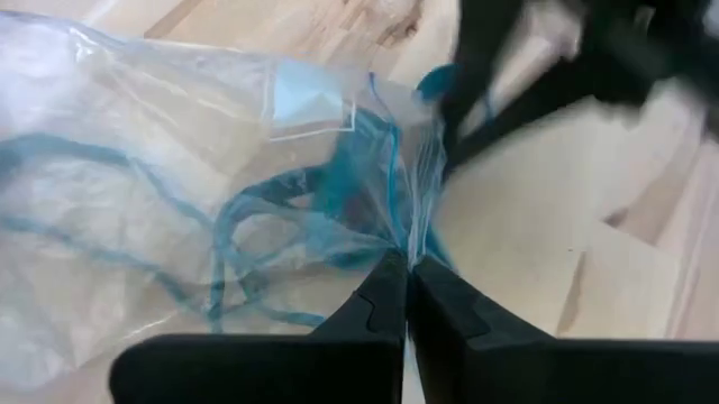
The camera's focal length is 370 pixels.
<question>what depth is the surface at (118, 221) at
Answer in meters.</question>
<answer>0.172</answer>
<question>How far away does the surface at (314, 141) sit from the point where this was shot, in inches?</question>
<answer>7.6</answer>
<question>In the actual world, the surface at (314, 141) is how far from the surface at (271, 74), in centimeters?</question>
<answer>5.3</answer>
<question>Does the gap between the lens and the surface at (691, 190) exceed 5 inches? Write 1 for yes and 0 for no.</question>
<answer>1</answer>
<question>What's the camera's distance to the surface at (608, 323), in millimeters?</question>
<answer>164</answer>
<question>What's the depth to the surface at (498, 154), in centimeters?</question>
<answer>19.6</answer>
